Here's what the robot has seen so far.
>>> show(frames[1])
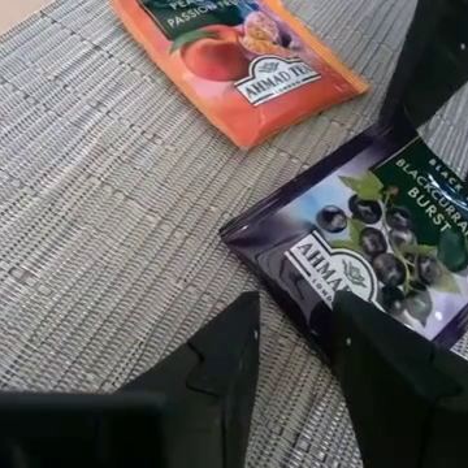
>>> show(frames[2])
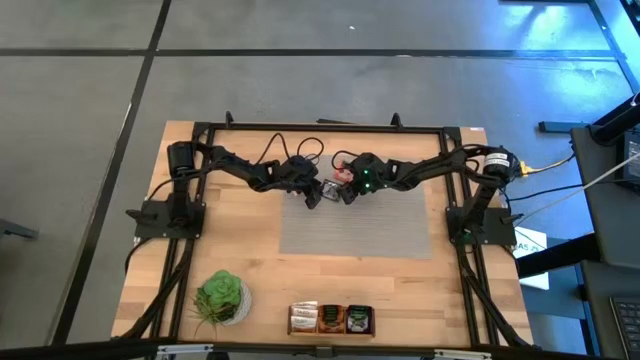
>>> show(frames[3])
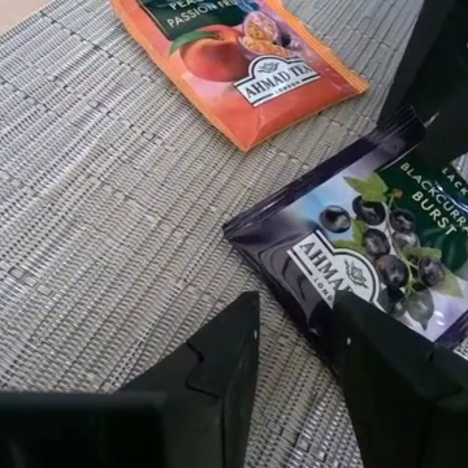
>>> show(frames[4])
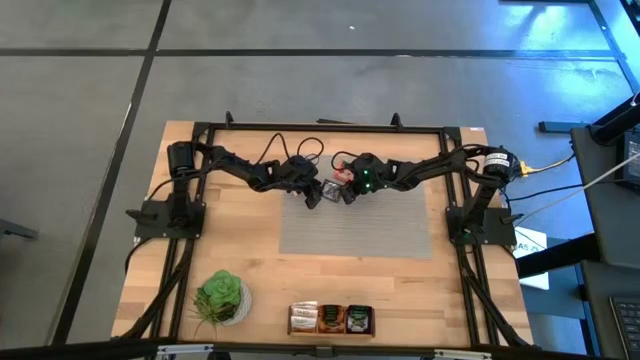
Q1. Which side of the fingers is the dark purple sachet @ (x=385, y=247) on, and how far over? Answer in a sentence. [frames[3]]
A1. Measured left/right from the fingertips, the dark purple sachet @ (x=385, y=247) sits 31 mm to the right.

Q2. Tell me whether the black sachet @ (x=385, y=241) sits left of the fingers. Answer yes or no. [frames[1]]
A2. No.

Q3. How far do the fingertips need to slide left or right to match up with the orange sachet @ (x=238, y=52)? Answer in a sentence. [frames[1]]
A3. The left/right displacement of the orange sachet @ (x=238, y=52) relative to the tool tip is 15 mm to the left.

